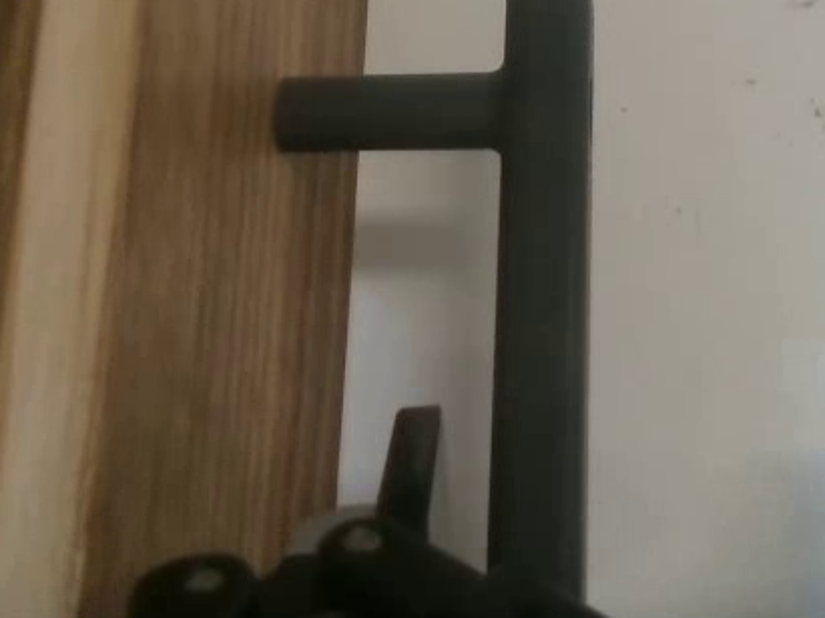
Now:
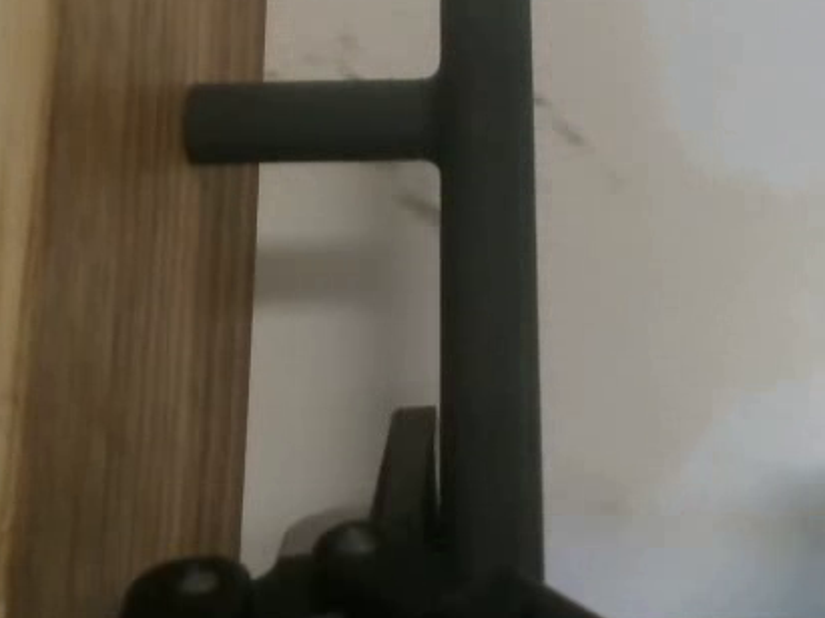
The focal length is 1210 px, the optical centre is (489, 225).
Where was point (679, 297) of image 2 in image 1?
out of view
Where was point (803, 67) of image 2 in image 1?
out of view
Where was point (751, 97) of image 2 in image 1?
out of view
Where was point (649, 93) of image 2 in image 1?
out of view
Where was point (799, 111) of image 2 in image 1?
out of view
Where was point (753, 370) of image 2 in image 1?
out of view
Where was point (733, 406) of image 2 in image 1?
out of view
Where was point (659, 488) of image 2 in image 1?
out of view
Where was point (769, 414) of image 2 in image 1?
out of view
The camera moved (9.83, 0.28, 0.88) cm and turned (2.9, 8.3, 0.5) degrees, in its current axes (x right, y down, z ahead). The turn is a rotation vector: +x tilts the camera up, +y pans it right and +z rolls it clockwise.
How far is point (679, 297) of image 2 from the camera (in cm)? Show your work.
Match in image 1: out of view, so can't triangulate
Estimated depth ≈ 24.9 cm
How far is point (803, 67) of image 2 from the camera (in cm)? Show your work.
Match in image 1: out of view, so can't triangulate
Estimated depth ≈ 26.4 cm
